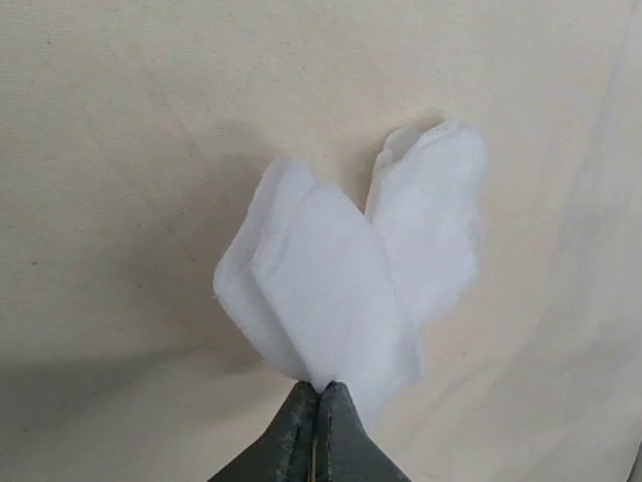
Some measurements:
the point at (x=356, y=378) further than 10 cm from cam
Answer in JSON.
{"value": true}
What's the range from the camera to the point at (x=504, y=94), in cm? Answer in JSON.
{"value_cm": 23.2}
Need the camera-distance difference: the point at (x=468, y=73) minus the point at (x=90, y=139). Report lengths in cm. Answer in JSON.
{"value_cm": 8.0}
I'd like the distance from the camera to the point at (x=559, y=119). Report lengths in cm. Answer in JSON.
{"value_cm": 26.0}
